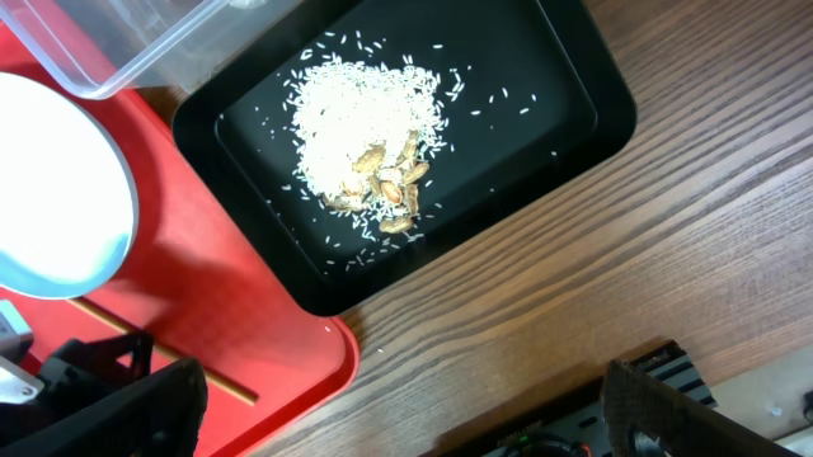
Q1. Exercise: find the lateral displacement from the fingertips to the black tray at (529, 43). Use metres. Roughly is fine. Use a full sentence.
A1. To line the gripper up with the black tray at (529, 43), it needs to move 0.09 metres to the right.

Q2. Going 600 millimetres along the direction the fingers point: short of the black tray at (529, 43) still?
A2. No.

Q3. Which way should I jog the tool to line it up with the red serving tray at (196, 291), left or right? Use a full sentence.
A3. The red serving tray at (196, 291) is positioned to the gripper's left.

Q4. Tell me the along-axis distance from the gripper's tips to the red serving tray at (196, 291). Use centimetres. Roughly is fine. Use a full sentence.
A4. The gripper's remaining advance to be level with the red serving tray at (196, 291) is 23 centimetres.

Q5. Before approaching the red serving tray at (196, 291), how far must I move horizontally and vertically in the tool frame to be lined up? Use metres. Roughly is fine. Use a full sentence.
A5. Aligning the claw with the red serving tray at (196, 291) in the gripper's own frame takes 0.18 metres to the left and 0.13 metres down.

